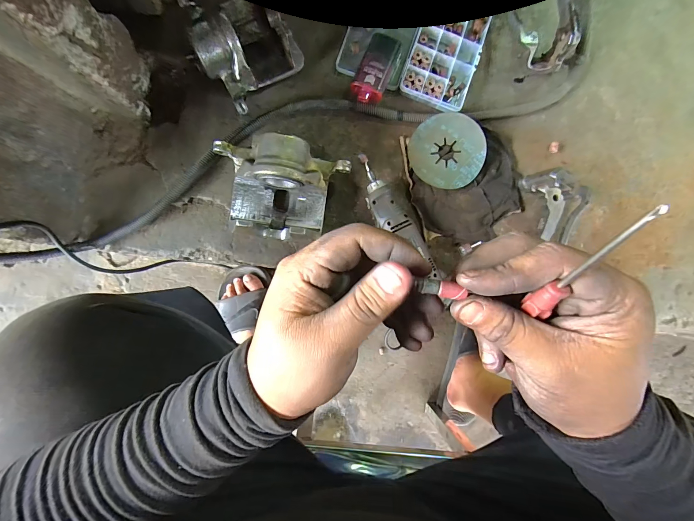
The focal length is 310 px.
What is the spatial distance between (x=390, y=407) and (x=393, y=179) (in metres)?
0.500

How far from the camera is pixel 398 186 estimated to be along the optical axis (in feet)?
1.541

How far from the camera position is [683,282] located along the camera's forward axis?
493 millimetres

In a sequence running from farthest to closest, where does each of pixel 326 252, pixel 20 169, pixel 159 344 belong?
1. pixel 20 169
2. pixel 159 344
3. pixel 326 252

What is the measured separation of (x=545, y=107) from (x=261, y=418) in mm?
575

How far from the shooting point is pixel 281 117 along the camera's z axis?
0.459 meters

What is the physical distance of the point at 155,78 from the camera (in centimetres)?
46.2

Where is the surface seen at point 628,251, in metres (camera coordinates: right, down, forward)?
(0.462, -0.016, 0.512)

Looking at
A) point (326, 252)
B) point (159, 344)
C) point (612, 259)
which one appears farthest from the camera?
point (612, 259)

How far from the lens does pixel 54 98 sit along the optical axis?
360 millimetres

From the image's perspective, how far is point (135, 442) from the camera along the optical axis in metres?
0.168

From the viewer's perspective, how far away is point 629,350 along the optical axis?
0.446 ft

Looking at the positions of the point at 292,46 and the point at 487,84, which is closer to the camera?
the point at 292,46

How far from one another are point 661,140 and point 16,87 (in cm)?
86.8

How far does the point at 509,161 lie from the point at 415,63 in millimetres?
204

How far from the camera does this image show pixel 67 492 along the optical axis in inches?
6.42

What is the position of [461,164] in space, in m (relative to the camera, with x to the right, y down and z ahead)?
(0.169, -0.142, 0.463)

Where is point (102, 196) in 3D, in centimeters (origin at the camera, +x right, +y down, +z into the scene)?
(-33.9, -8.9, 43.4)

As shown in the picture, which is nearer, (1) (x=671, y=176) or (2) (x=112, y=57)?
(2) (x=112, y=57)

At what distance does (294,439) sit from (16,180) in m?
0.413

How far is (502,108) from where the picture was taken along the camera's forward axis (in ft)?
1.586

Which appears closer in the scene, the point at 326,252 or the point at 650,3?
the point at 326,252

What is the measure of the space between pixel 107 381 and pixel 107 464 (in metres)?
0.085
